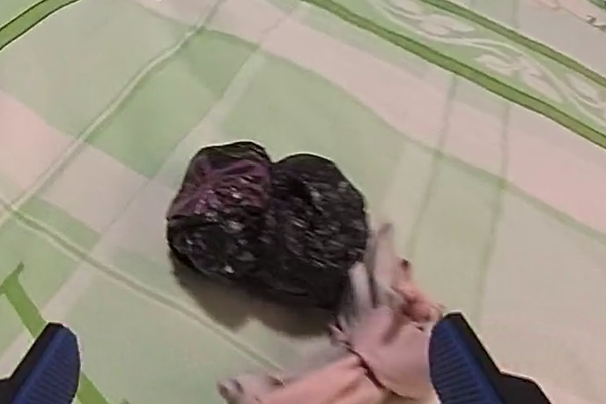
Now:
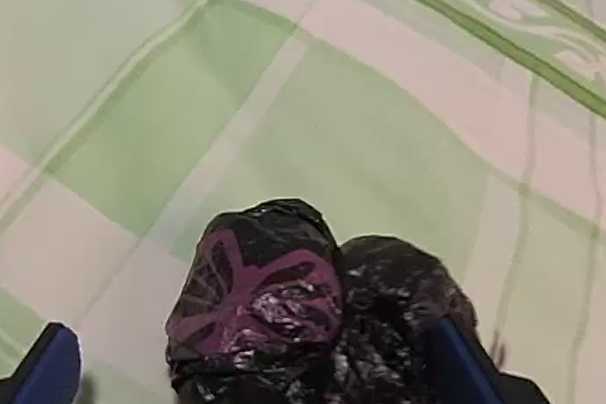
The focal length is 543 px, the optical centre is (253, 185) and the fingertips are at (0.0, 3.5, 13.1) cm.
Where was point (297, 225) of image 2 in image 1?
[246, 151]
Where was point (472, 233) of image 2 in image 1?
[388, 179]
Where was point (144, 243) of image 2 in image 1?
[152, 182]
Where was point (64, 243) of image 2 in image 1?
[99, 181]
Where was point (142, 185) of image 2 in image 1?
[150, 147]
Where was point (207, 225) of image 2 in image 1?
[191, 159]
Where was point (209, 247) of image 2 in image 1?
[191, 166]
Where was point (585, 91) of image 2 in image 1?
[501, 84]
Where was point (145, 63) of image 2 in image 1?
[150, 74]
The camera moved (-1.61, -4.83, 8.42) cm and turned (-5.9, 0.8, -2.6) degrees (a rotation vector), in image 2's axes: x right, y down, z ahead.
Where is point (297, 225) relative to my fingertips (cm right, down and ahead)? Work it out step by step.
In image 1: (246, 151)
Lens distortion: small
Corrected for the turn = (246, 151) rotated by (5.9, -0.8, 2.6) degrees = (241, 94)
Shift in y = 94 - 225 = -131 px
Pixels from centre = 94 - 185 = -91 px
Depth = (focal length * move down - pixels from centre * move ahead) / shift = (543 * (-4.83) - (-91) * 8.42) / (-131) = (-2622.69 - (-766.22)) / (-131) = -1856.47 / (-131) = 14.2 cm
Right of the camera = (x - centre x) * depth / focal length = (297 - 253) * 14.2 / 543 = 1.2 cm
Down from the camera = (y - centre y) * depth / focal length = (225 - 185) * 14.2 / 543 = 1.0 cm
Offset = (right, down, depth) - fingertips = (1.2, 1.0, 14.2) - (0.0, 3.5, 13.1) = (1.2, -2.5, 1.1) cm
If I closed now, would that point be between the fingertips? no
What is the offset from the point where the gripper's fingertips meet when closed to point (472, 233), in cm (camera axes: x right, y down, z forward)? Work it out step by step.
In image 1: (388, 179)
Lens distortion: large, but it has little effect on this depth
Corrected for the turn = (388, 179) rotated by (5.9, -0.8, 2.6) degrees = (382, 129)
Shift in y = 129 - 233 = -104 px
Pixels from centre = 129 - 185 = -56 px
Depth = (focal length * move down - pixels from centre * move ahead) / shift = (543 * (-4.83) - (-56) * 8.42) / (-104) = (-2622.69 - (-471.52)) / (-104) = -2151.17 / (-104) = 20.7 cm
Right of the camera: about 8.9 cm
Down from the camera: about 1.9 cm
Offset = (right, down, depth) - fingertips = (8.9, 1.9, 20.7) - (0.0, 3.5, 13.1) = (8.9, -1.6, 7.6) cm
If I closed now, would that point be between the fingertips? no
